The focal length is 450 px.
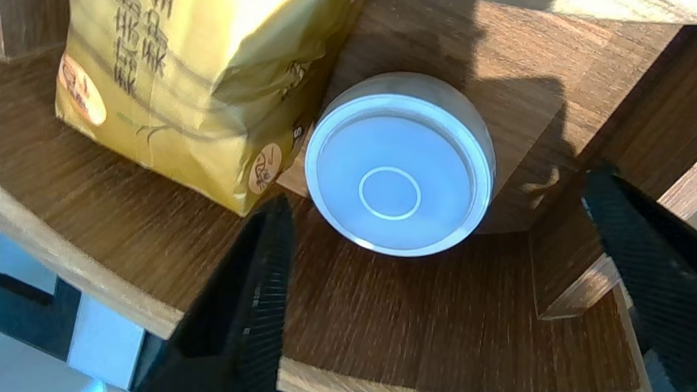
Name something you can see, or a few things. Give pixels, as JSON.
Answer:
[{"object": "white tub", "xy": [400, 167]}, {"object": "yellow packet", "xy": [194, 63]}, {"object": "open wooden drawer", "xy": [414, 332]}]

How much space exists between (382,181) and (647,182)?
9.8cm

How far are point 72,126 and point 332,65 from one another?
0.392 feet

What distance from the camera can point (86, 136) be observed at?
0.704 ft

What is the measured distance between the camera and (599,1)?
8.5 cm

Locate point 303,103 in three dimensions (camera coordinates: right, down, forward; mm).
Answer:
(-20, -42, 203)

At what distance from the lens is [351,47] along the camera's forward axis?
0.209 meters

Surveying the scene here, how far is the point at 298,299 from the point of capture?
8.37 inches

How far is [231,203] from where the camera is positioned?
200mm

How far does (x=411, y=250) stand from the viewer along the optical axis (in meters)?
0.197

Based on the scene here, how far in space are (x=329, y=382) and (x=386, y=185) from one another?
0.277 feet

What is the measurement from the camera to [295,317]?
206mm

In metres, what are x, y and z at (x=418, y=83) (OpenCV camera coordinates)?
(0.028, -0.045, 0.177)

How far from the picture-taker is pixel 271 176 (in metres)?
0.216
